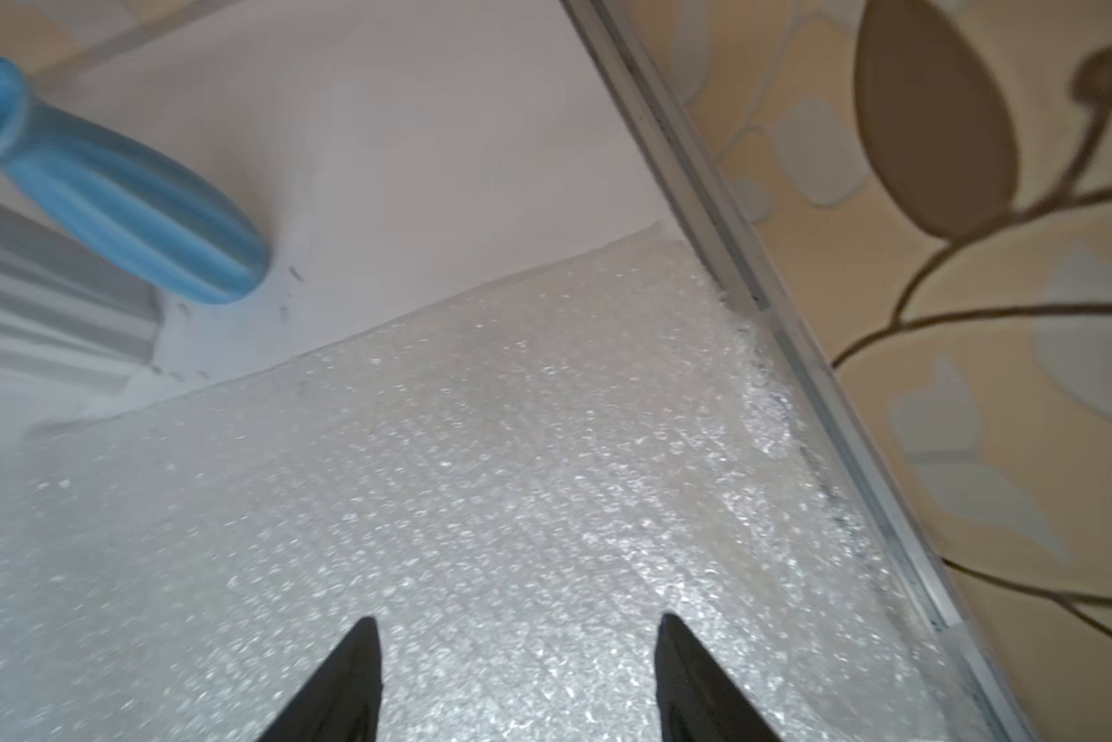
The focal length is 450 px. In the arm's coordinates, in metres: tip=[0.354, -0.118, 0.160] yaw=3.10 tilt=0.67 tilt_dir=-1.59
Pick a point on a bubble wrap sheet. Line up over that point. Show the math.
Bubble wrap sheet: pixel (525, 471)
Spot straight below the gripper: (515, 552)
Gap right in the picture: about 0.005 m
Gap up in the picture: about 0.041 m
Picture right, in the arm's axes = (cos(yaw), sin(yaw)) = (cos(3.10), sin(3.10)) = (-0.999, 0.042)
Picture up, in the arm's axes = (-sin(yaw), cos(yaw)) = (-0.042, -0.999)
Move = gap right * picture right + gap up * picture up = 0.005 * (-0.999, 0.042) + 0.041 * (-0.042, -0.999) = (-0.007, -0.041) m
Goal = tip + move = (0.354, -0.118) + (-0.007, -0.041) = (0.347, -0.159) m
Distance to move = sqrt((-0.007)^2 + (-0.041)^2) = 0.042 m
Lined up to begin with (within 0.02 m)? 0.042 >= 0.02, so no
